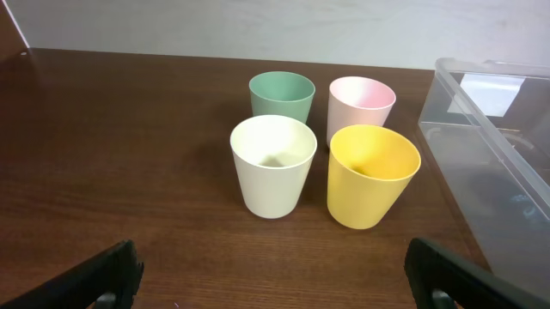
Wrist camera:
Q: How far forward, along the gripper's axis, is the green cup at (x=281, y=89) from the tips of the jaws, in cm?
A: 29.6
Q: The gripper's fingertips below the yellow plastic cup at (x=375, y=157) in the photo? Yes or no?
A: yes
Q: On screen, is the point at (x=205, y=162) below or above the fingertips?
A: above
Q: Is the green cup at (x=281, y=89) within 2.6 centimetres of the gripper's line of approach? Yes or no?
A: yes
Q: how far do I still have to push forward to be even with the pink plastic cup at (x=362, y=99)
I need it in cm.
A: 28.6
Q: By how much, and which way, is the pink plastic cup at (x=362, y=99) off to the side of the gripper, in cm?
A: 11.1 right
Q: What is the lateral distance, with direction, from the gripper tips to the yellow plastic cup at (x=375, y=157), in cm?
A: 10.2 right
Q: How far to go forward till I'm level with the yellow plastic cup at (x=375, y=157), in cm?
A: 18.7
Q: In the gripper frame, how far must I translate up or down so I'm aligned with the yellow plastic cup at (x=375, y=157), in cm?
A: 5.6 down
